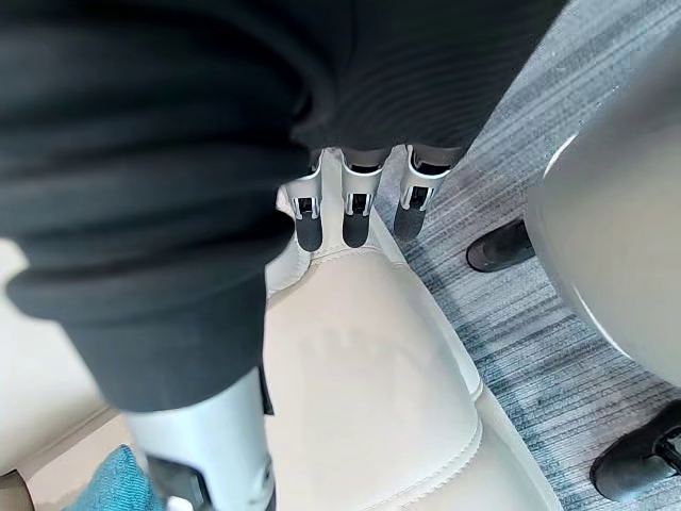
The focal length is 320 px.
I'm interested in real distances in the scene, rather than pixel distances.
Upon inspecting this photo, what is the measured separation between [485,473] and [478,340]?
338 mm

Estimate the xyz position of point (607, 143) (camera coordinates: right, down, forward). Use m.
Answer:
(0.128, -0.059, 0.150)

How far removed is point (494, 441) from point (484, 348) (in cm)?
28.4

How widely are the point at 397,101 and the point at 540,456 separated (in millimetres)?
650

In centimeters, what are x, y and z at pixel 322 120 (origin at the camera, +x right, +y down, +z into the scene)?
(-0.2, -3.3, 7.1)

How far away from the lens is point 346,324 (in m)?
0.27

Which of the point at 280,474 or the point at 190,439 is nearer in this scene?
the point at 190,439

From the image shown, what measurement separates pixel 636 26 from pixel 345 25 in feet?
2.26

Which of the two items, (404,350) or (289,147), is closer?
(289,147)

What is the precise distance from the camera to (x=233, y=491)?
0.07 m

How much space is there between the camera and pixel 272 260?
0.06 meters

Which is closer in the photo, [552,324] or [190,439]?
[190,439]

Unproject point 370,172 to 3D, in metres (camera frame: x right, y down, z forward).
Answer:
(0.017, -0.043, 0.144)

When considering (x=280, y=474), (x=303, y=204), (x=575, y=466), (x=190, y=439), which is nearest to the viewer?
(x=190, y=439)

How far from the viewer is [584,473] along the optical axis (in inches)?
19.53

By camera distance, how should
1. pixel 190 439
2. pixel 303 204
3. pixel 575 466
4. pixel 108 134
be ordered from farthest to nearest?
pixel 575 466 → pixel 303 204 → pixel 190 439 → pixel 108 134

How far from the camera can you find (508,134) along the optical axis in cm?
52.8

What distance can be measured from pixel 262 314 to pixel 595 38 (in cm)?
68.8

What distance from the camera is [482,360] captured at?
0.56 m

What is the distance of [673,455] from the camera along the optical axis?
1.429 feet

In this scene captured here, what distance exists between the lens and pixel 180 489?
6.6 cm

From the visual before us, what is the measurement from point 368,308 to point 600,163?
18.1 centimetres

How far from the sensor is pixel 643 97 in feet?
0.44
